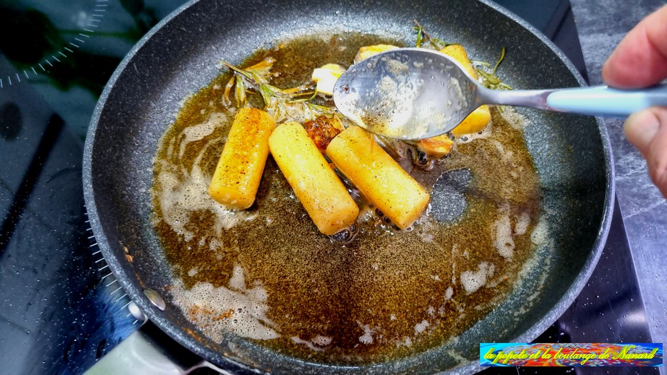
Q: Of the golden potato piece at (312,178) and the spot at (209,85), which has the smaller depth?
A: The golden potato piece at (312,178).
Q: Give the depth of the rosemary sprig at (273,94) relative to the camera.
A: ~26 centimeters.
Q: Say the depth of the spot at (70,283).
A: ~23 centimeters.
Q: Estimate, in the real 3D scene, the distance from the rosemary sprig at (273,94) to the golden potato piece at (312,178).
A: ~7 centimeters.
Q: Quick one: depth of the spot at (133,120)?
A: ~25 centimeters.
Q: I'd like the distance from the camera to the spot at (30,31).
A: ~30 centimeters.
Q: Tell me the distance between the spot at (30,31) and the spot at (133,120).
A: ~12 centimeters.
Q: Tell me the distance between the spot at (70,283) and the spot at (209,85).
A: ~13 centimeters.
